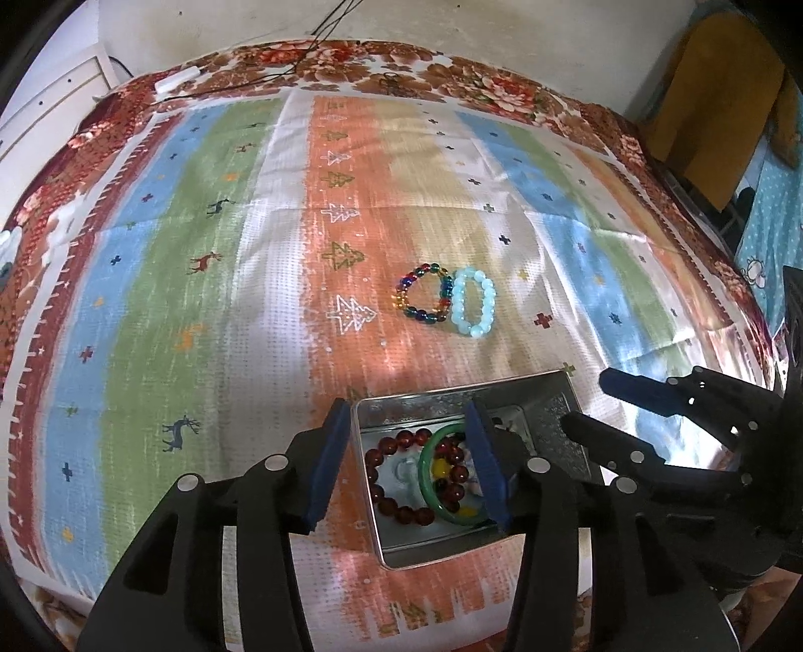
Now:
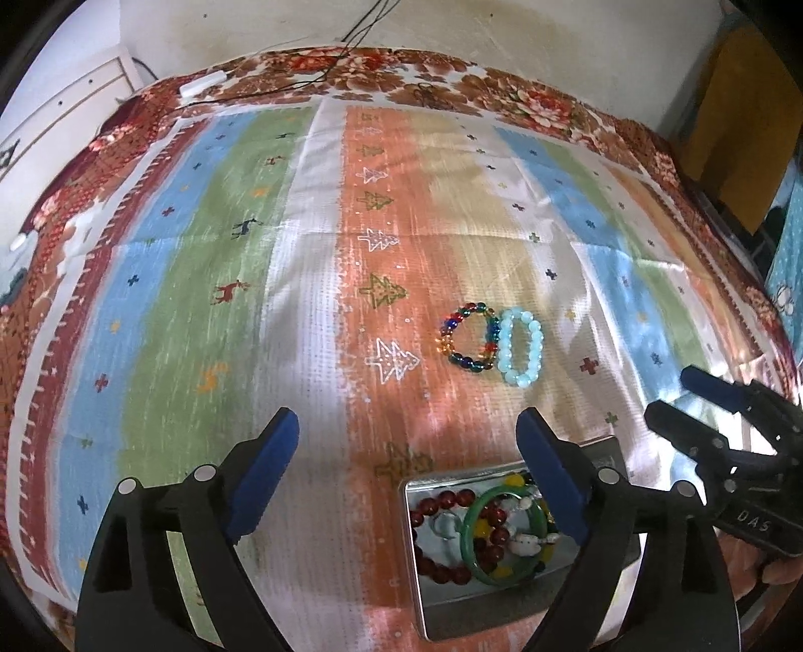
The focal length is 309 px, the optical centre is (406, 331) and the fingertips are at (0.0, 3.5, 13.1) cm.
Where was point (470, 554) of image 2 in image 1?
[430, 494]
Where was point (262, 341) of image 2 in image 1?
[233, 303]
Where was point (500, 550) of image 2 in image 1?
[460, 489]
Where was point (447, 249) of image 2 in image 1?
[404, 218]
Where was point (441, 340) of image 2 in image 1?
[397, 297]
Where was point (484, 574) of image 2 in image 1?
[448, 512]
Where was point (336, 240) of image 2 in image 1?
[301, 214]
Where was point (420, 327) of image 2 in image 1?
[377, 285]
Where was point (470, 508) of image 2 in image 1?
[426, 445]
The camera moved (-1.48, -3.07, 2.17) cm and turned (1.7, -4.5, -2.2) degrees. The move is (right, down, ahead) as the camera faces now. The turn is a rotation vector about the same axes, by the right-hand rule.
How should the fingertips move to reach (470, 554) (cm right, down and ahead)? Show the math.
Same point in image 1: (430, 494)
Lens distortion: too large to triangulate
Depth ≈ 14.3 cm
Right of the camera ≈ 3.7 cm
Down from the camera ≈ 13.1 cm
Offset = (right, down, depth) − fingertips = (3.7, 13.1, 14.3) − (0.0, 3.5, 13.1) = (3.7, 9.6, 1.2) cm
Would closing now pinch that exact spot? no
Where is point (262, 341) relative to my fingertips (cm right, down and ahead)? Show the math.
Same point in image 1: (233, 303)
Lens distortion: too large to triangulate
Depth ≈ 22.3 cm
Right of the camera ≈ -11.3 cm
Down from the camera ≈ 0.8 cm
Offset = (right, down, depth) − fingertips = (-11.3, 0.8, 22.3) − (0.0, 3.5, 13.1) = (-11.3, -2.7, 9.2) cm
Would closing now pinch that exact spot? no
